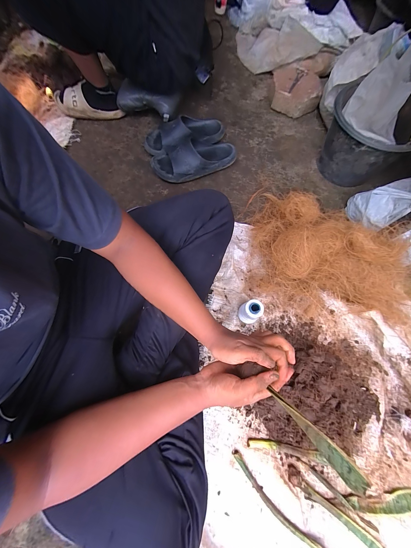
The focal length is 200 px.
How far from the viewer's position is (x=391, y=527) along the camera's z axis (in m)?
0.437

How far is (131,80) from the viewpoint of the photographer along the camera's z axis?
717 mm

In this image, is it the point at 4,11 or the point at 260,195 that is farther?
the point at 4,11

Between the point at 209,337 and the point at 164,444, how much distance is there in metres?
0.211

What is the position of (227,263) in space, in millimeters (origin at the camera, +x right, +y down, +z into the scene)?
(68, -31, 619)

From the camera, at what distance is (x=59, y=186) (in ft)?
0.818

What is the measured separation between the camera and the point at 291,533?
43.7 centimetres

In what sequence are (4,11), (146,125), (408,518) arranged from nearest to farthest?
(408,518) < (146,125) < (4,11)

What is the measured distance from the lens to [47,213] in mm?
260

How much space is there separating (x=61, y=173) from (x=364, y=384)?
2.538 ft

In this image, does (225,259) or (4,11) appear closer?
(225,259)

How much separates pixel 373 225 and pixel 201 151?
0.598 metres

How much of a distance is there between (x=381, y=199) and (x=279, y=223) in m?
0.291

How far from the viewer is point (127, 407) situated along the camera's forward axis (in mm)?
328

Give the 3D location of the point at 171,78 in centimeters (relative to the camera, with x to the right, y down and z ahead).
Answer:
(-11.1, -64.5, 66.4)

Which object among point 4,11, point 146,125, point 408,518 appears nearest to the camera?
point 408,518

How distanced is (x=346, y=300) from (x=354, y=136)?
0.460 metres

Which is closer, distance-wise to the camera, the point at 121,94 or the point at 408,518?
the point at 408,518

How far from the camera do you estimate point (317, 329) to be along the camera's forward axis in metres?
0.573

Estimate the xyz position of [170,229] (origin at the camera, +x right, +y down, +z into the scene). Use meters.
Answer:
(-0.077, -0.097, 0.441)

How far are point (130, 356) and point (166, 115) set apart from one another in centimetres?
84.0

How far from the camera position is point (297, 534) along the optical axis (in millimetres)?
433

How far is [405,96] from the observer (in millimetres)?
497
